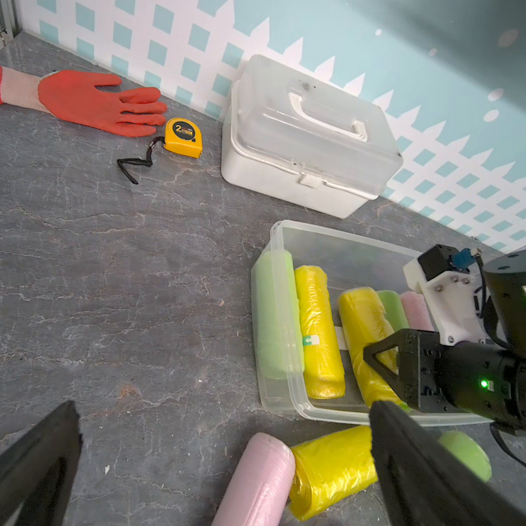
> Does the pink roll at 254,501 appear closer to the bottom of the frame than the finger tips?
yes
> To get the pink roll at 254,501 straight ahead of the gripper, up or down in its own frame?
down
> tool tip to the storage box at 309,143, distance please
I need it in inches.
around 15.3 in
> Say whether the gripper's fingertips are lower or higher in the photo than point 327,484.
higher
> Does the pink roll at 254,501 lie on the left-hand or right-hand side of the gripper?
right
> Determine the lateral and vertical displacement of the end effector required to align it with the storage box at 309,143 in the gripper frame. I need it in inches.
4.8 in right and 1.3 in up
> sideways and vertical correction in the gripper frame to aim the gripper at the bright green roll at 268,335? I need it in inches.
2.0 in right and 4.9 in down
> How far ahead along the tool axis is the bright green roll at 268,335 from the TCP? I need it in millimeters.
around 183 mm
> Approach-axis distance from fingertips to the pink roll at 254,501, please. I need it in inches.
around 2.7 in
